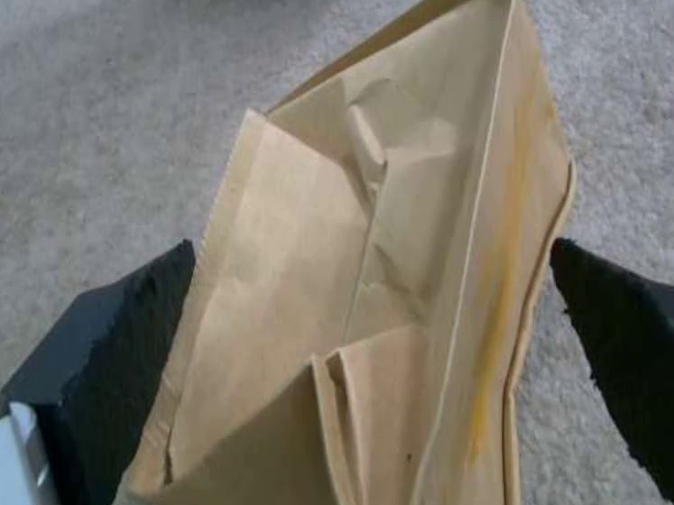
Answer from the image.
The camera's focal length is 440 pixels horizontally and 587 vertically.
distance the spot at pixel (33, 6) to the spot at pixel (79, 362) (cm) = 42.4
camera range to the spot at pixel (70, 210) (cm) = 23.6
the spot at pixel (636, 37)/the spot at pixel (79, 362) farther from lens = spot at pixel (636, 37)
the spot at pixel (60, 442) z-depth (cm) = 7.3
the spot at pixel (33, 6) camera depth (cm) = 39.2
the spot at pixel (124, 8) camera depth (cm) = 37.5
viewer distance to the spot at pixel (575, 20) (cm) = 31.5
the spot at pixel (636, 37) → the spot at pixel (124, 8) length (cm) = 39.5
